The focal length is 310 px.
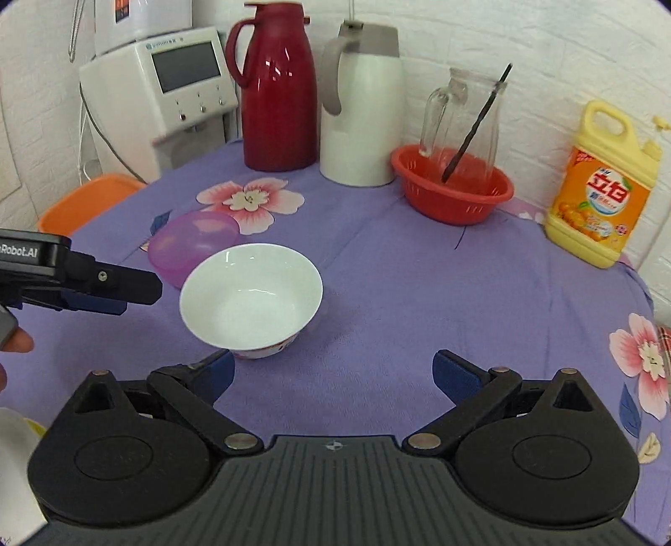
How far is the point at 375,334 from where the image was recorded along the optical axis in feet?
0.897

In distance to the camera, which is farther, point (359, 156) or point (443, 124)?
point (359, 156)

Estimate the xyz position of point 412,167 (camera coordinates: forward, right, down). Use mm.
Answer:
(473, 122, -171)

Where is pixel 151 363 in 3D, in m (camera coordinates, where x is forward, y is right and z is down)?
(0.234, -0.163, 0.079)

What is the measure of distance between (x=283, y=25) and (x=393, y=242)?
38.4 centimetres

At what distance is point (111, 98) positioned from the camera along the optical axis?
508mm

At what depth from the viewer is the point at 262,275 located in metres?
0.279

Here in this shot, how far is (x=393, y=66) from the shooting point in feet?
1.211

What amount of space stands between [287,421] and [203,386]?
0.140 meters

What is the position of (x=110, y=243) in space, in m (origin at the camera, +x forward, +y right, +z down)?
(0.348, -0.311, -0.041)

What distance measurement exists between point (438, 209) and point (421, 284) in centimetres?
13.0

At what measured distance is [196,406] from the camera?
65 millimetres

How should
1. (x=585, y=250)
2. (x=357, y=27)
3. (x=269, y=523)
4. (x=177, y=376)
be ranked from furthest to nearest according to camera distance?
(x=585, y=250)
(x=357, y=27)
(x=177, y=376)
(x=269, y=523)

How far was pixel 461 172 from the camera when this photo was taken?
0.393 meters

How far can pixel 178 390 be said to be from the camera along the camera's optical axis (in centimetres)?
7.1

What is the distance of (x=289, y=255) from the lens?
272 mm

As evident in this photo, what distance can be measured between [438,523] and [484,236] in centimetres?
42.1

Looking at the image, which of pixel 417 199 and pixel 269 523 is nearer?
pixel 269 523

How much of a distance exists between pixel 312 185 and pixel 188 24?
1.705 ft

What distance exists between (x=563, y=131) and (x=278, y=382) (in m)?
0.546

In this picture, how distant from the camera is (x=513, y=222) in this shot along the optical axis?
1.423 ft

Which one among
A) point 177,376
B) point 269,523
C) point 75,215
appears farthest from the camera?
point 75,215
